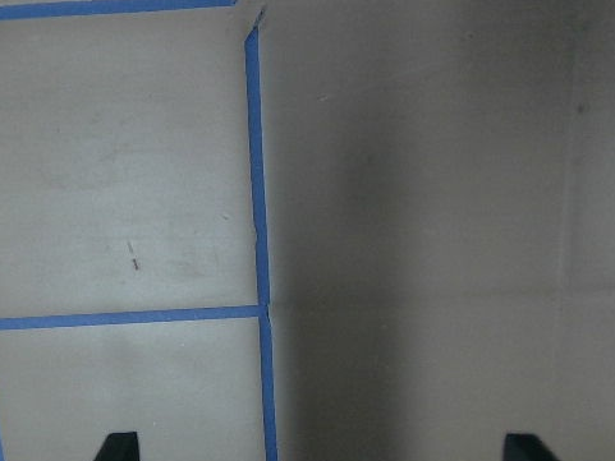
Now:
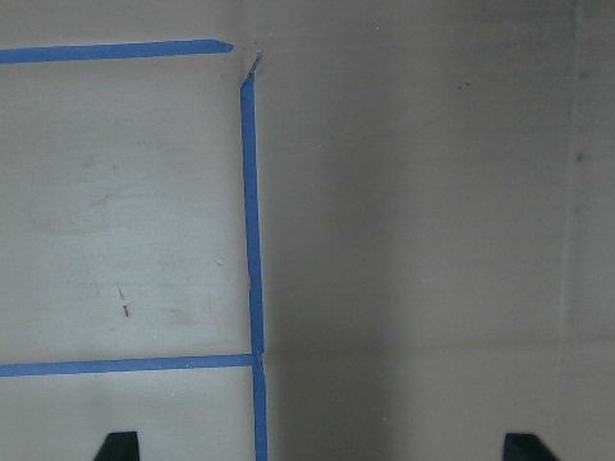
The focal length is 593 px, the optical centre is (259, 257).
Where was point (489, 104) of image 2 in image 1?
[491, 55]
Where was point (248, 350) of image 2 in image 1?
[255, 301]
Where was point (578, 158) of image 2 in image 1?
[579, 109]
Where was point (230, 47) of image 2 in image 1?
[234, 1]
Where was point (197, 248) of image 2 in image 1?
[204, 202]
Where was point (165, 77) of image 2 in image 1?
[170, 31]
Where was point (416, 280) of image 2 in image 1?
[418, 231]
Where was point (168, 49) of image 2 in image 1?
[173, 3]
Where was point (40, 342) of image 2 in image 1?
[53, 296]
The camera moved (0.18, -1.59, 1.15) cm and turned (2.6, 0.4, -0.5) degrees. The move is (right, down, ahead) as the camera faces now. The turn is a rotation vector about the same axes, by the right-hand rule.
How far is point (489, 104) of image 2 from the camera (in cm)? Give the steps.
Same point in image 1: (491, 55)
Lens distortion: small
Corrected for the turn = (491, 55) rotated by (-2.6, -0.4, 0.5) degrees = (485, 87)
Parallax in y = 87 - 104 = -17 px
Pixels from centre = 87 - 257 = -170 px
Depth = (focal length × move down - pixels from centre × move ahead) / parallax = (593 × (-1.59) - (-170) × 1.15) / (-17) = (-942.87 - (-195.5)) / (-17) = -747.37 / (-17) = 44.0 cm
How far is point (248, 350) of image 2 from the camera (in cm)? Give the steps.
Same point in image 1: (255, 301)
Lens distortion: small
Corrected for the turn = (255, 301) rotated by (-2.6, -0.4, 0.5) degrees = (250, 328)
Parallax in y = 328 - 350 = -22 px
Pixels from centre = 328 - 257 = 71 px
Depth = (focal length × move down - pixels from centre × move ahead) / parallax = (593 × (-1.59) - 71 × 1.15) / (-22) = (-942.87 - 81.65) / (-22) = -1024.52 / (-22) = 46.6 cm
